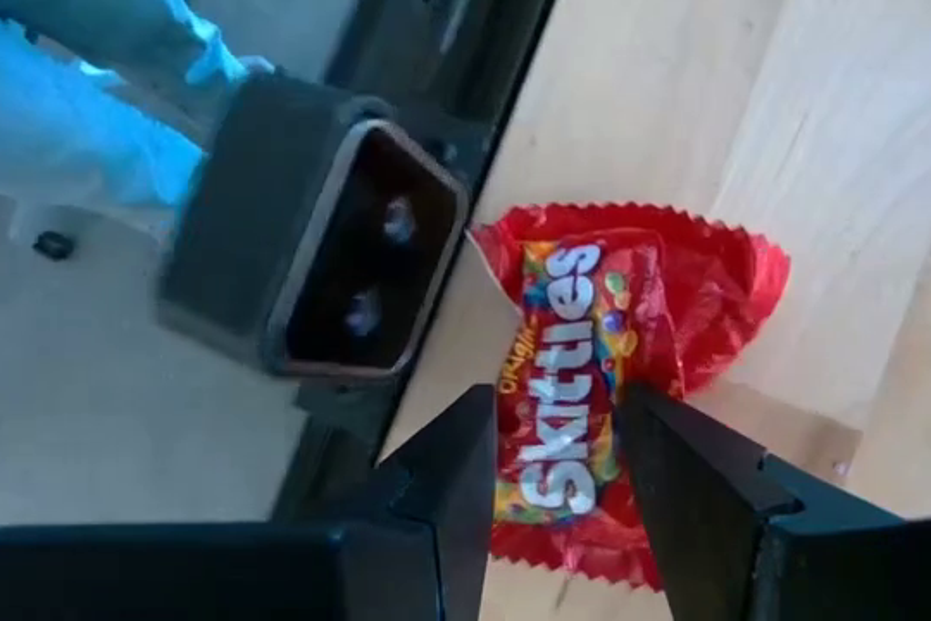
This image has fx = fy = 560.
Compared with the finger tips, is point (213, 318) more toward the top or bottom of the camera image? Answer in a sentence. Point (213, 318) is closer to the top edge than the finger tips.
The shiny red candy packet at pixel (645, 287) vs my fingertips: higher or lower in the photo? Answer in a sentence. In the photo, the shiny red candy packet at pixel (645, 287) appears higher than the fingertips.
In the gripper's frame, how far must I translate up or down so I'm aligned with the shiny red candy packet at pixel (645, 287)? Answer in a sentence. Move 0.022 meters up.
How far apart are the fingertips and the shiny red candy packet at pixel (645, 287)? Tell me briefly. About 0.027 meters.
